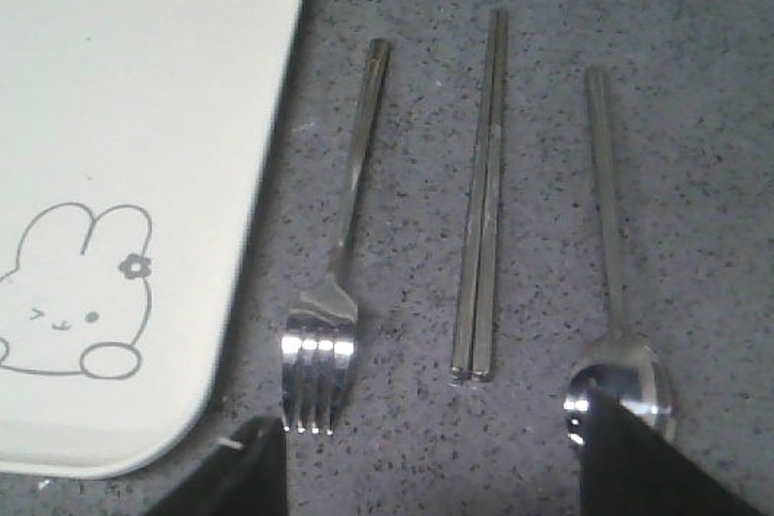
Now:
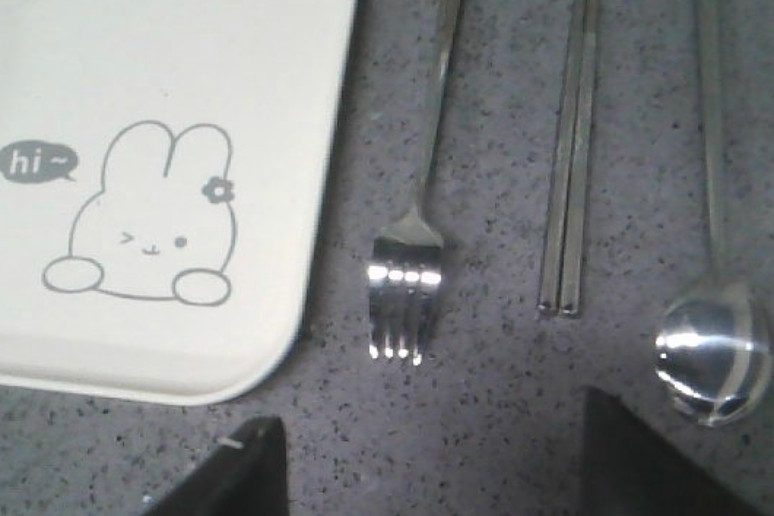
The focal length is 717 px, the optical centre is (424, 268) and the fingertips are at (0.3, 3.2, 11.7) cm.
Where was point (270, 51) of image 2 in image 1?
[196, 140]
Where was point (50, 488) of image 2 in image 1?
out of view
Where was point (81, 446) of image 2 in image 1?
out of view
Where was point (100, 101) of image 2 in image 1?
[22, 185]
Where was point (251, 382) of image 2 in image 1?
[157, 452]
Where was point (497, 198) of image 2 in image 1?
[412, 270]
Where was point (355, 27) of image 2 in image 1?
[279, 116]
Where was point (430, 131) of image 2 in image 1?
[347, 209]
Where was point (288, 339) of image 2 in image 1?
[197, 410]
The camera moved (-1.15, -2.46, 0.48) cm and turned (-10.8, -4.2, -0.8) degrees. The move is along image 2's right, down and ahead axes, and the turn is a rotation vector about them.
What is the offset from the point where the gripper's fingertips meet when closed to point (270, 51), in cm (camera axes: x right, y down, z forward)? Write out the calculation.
Match in image 1: (196, 140)
Lens distortion: small
Without the rotation = (196, 140) rotated by (10.8, 4.2, 0.8) degrees = (245, -5)
Disparity in y = -5 - 51 = -56 px
Pixels from centre = -5 - 268 = -273 px
Depth = (focal length * move down - pixels from centre * move ahead) / disparity = (717 * (-2.46) - (-273) * 0.48) / (-56) = (-1763.82 - (-131.04)) / (-56) = -1632.78 / (-56) = 29.2 cm
Right of the camera = (x - centre x) * depth / focal length = (270 - 424) * 29.2 / 717 = -6.3 cm
Down from the camera = (y - centre y) * depth / focal length = (51 - 268) * 29.2 / 717 = -8.8 cm
Offset = (right, down, depth) - fingertips = (-6.3, -8.8, 29.2) - (0.3, 3.2, 11.7) = (-6.6, -12.0, 17.5) cm
Would closing now pinch that exact spot? no
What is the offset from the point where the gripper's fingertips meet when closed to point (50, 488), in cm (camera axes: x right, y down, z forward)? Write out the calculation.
Match in image 1: out of view, so can't triangulate
Depth ≈ 23.7 cm
Right of the camera ≈ -12.2 cm
Down from the camera ≈ 7.2 cm
Offset = (right, down, depth) - fingertips = (-12.2, 7.2, 23.7) - (0.3, 3.2, 11.7) = (-12.5, 4.0, 12.0) cm
Would closing now pinch that exact spot? no
